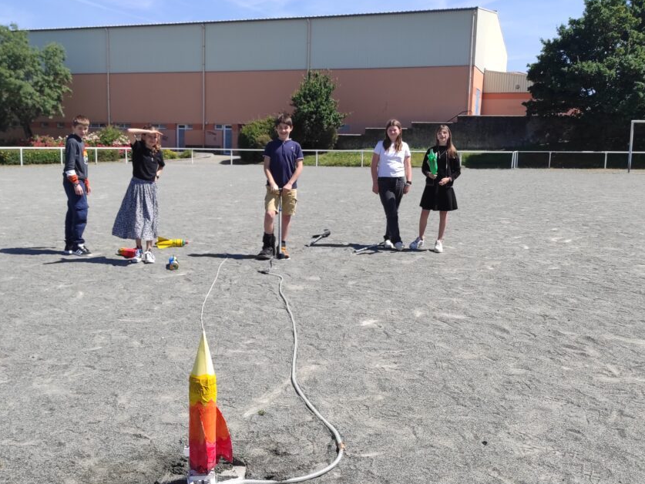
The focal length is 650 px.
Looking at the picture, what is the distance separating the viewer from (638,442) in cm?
346

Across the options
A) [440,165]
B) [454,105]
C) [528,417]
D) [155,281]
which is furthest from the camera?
[454,105]

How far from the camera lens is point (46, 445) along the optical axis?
3.30m

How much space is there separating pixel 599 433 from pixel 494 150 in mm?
37848

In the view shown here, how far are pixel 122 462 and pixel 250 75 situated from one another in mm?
48295

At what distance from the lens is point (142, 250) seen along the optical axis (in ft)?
26.7

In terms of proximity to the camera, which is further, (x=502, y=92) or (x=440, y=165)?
(x=502, y=92)

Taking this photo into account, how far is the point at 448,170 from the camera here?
9.15m

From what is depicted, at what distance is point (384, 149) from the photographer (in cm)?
941

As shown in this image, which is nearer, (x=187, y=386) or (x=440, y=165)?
(x=187, y=386)

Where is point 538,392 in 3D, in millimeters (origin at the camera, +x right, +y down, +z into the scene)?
(1335, 933, 4106)

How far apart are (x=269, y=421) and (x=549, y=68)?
3731cm

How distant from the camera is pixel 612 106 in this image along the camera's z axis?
33.9 metres

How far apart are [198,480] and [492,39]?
169 ft

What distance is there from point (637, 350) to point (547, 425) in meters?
1.69

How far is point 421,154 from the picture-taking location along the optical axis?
36.9 m

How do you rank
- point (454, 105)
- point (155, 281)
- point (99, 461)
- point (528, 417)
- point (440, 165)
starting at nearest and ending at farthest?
point (99, 461)
point (528, 417)
point (155, 281)
point (440, 165)
point (454, 105)

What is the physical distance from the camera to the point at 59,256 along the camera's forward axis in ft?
27.2

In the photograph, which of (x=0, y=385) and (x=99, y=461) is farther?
(x=0, y=385)

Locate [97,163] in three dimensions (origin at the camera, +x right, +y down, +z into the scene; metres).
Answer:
(-11.48, -3.99, 32.95)

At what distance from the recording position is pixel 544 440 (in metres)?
3.48

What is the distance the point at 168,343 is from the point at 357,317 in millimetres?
1686

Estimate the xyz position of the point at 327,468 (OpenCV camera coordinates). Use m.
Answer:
(0.02, 1.09, 3.15)
